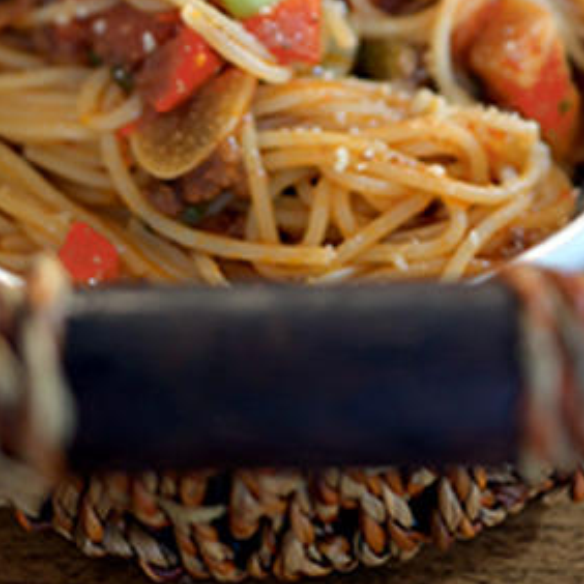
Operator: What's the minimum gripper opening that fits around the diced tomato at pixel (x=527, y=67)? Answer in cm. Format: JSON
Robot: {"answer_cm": 1.6}
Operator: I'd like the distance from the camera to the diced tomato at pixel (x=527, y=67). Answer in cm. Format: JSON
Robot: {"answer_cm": 39.6}
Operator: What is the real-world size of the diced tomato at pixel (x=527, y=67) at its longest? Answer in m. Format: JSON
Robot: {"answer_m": 0.031}
